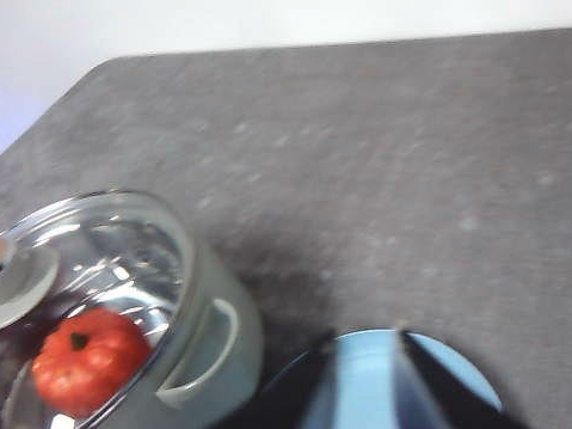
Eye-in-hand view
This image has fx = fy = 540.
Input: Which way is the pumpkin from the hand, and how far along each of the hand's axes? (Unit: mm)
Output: 195 left, 146 down, 209 forward
